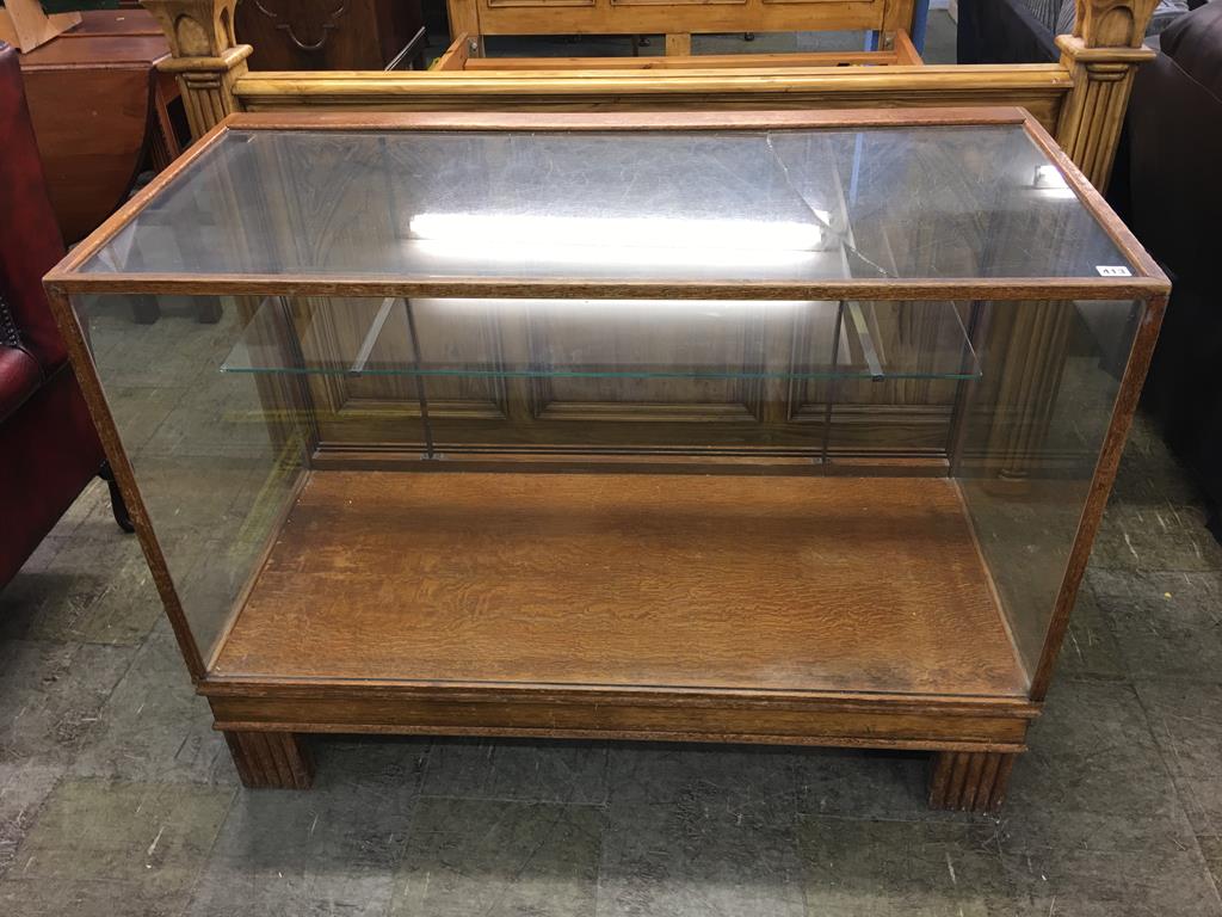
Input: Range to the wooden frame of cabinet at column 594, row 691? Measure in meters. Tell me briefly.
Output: 1.85 m or so.
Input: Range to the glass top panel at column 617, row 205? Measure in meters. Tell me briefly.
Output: 1.77 m or so.
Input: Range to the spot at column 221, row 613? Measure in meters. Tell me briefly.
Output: 1.94 m or so.
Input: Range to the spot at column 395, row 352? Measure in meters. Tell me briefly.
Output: 1.97 m or so.
